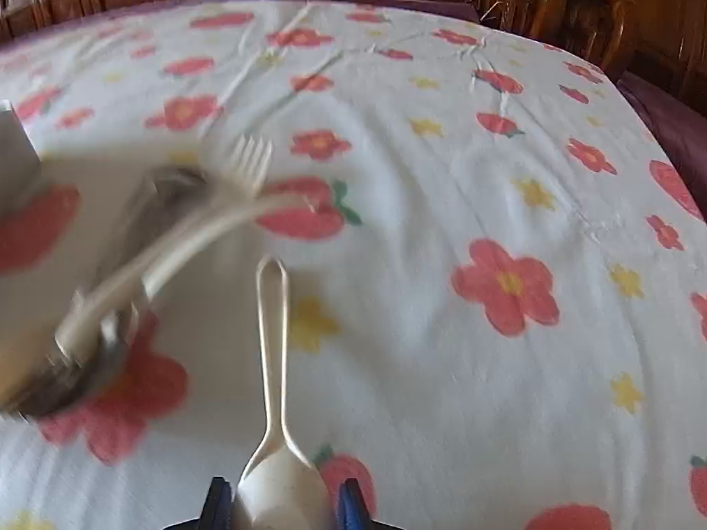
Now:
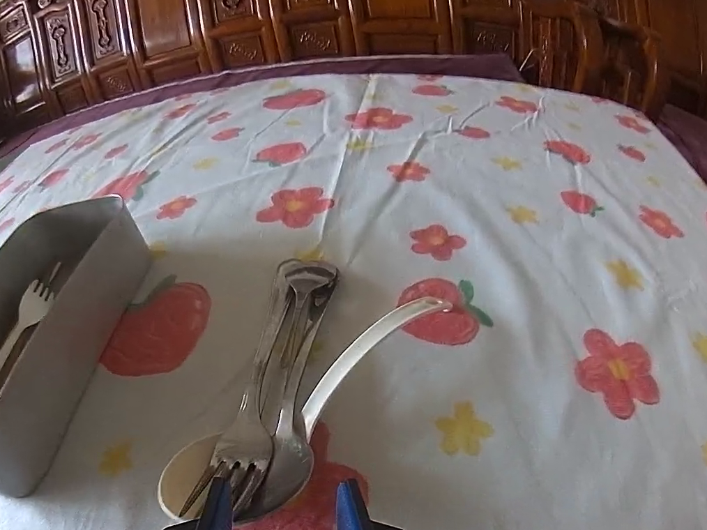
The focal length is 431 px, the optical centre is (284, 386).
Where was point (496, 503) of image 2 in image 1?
[330, 409]
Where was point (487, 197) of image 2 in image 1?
[390, 108]
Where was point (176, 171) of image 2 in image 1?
[86, 85]
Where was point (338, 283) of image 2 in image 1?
[204, 184]
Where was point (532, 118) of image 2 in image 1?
[467, 50]
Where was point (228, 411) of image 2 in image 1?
[69, 305]
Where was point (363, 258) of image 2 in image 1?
[236, 158]
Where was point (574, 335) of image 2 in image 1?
[459, 242]
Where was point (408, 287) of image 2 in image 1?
[274, 184]
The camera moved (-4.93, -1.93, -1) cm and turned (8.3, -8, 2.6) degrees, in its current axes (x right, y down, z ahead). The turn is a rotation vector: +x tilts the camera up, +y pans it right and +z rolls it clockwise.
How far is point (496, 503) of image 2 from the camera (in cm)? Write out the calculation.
In image 1: (330, 409)
Lens distortion: too large to triangulate
Depth ≈ 16.0 cm
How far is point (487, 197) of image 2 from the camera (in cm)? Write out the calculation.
In image 1: (390, 108)
Lens distortion: too large to triangulate
Depth ≈ 27.0 cm
